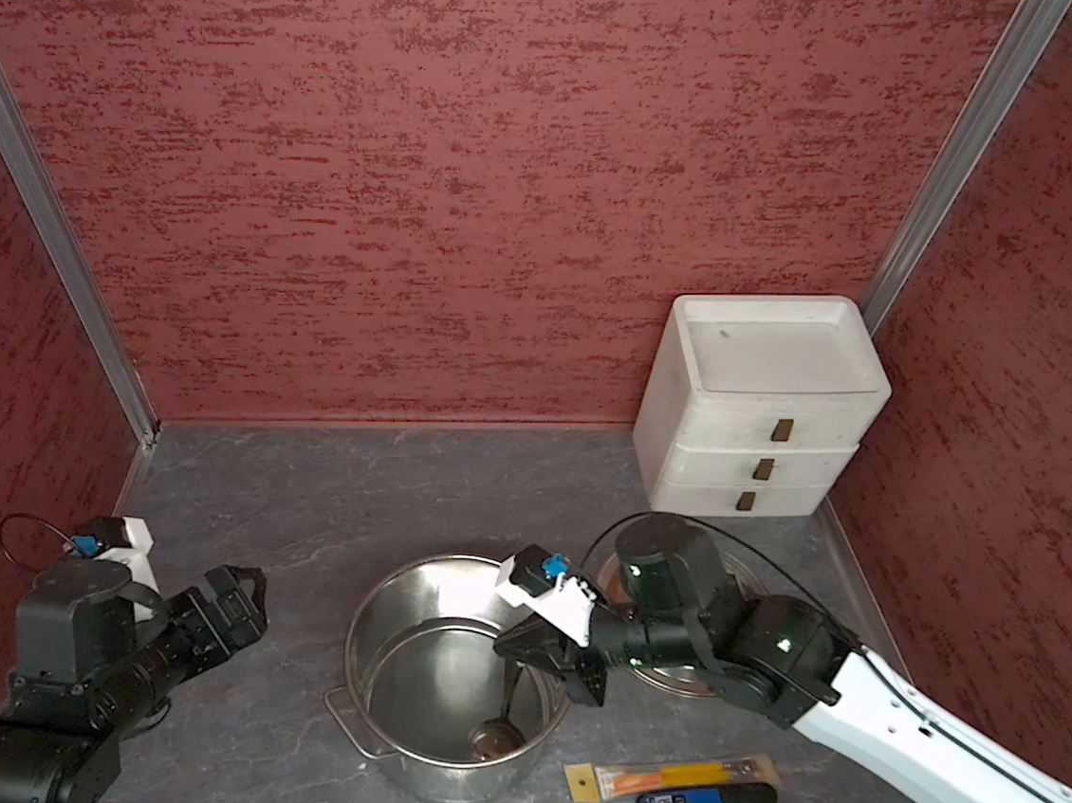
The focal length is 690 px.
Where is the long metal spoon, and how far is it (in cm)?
(292, 711), 90.5 cm
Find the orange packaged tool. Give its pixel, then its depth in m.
(588, 785), 0.835 m
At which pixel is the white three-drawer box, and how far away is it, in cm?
(735, 435), 98.9 cm
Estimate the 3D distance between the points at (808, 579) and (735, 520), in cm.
13.5
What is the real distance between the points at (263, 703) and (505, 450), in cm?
58.3
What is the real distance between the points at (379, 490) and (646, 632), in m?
0.651
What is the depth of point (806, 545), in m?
1.083
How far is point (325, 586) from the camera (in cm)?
102.6
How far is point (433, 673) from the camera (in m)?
0.909
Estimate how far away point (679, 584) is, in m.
0.505
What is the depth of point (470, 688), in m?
0.923
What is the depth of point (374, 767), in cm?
85.7
